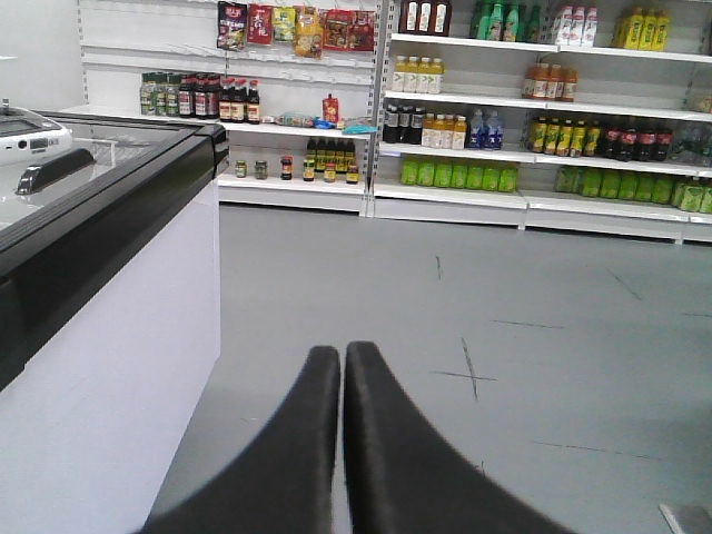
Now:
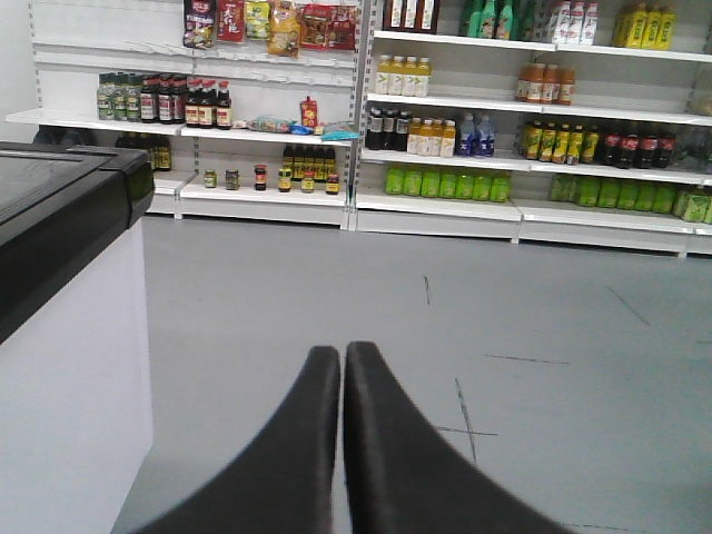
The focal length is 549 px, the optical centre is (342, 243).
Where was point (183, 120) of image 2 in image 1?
[217, 116]
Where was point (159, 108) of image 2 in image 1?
[195, 104]
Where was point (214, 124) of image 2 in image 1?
[245, 118]
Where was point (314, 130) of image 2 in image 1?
[335, 125]
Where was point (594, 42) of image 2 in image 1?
[594, 44]
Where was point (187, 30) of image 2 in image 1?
[221, 33]
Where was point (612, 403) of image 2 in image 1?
[600, 359]
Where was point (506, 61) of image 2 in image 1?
[513, 61]
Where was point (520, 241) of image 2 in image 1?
[526, 228]
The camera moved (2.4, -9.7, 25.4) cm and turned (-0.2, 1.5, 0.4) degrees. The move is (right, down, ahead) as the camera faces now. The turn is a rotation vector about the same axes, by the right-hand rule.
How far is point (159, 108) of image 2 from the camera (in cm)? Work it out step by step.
Same point in image 1: (195, 104)
Lens distortion: small
With the camera's turn undone = (195, 104) rotated by (0.2, -1.5, -0.4) degrees = (178, 102)
Shift in x = 178 - 159 = 19 px
Pixels from centre = 178 - 342 = -164 px
Depth = (focal length × move right - pixels from centre × move ahead) / shift = (549 × 2.4 - (-164) × 25.4) / 19 = (1317.6 - (-4165.6)) / 19 = 5483.2 / 19 = 288.6 cm
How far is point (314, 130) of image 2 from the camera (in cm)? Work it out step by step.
Same point in image 1: (335, 125)
Lens distortion: small
With the camera's turn undone = (335, 125) rotated by (0.2, -1.5, -0.4) degrees = (320, 123)
Shift in y = 123 - 130 = -7 px, too small to triangulate
Depth ≈ 294.9 cm
